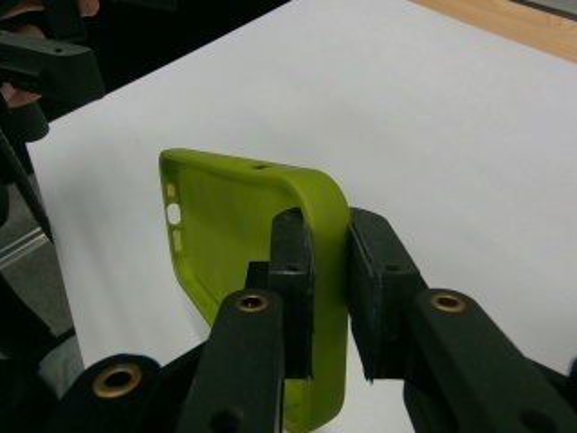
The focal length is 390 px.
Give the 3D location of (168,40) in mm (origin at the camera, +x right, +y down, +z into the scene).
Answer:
(-301, -442, 984)

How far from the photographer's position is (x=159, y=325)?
29.3 cm

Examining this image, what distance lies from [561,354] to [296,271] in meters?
0.226

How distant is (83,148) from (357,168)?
32.2cm

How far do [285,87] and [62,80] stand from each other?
30.7cm

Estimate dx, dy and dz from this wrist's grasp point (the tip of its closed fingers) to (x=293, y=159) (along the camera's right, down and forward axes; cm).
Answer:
(-0.6, -6.0, 25.8)

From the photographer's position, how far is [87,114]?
1.650 feet

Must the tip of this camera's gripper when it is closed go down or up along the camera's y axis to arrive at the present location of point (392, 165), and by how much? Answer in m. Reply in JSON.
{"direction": "up", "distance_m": 0.051}

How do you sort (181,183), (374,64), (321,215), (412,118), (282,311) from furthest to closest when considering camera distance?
(374,64)
(412,118)
(181,183)
(321,215)
(282,311)

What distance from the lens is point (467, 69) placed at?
39.4 cm

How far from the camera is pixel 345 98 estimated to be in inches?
16.11

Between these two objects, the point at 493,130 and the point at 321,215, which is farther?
the point at 493,130

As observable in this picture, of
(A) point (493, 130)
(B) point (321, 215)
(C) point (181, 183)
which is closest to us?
(B) point (321, 215)

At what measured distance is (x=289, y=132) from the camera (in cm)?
39.5

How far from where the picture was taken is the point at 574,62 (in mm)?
394

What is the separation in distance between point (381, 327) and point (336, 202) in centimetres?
3.2

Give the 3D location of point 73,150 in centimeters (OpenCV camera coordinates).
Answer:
(-25.1, -7.7, 45.8)

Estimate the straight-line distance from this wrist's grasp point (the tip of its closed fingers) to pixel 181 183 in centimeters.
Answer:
13.5

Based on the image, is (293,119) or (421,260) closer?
(421,260)

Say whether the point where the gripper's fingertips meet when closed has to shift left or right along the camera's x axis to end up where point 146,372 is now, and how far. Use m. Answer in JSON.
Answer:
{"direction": "left", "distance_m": 0.031}

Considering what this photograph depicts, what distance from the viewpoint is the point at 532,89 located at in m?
0.357

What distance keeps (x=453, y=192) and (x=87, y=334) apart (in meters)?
0.306

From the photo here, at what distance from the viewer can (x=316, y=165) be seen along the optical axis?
359mm

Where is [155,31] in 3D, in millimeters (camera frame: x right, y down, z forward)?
(-324, -452, 956)

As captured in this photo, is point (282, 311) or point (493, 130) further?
point (493, 130)

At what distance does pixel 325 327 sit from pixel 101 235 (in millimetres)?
325

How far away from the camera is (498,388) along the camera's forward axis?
0.161ft
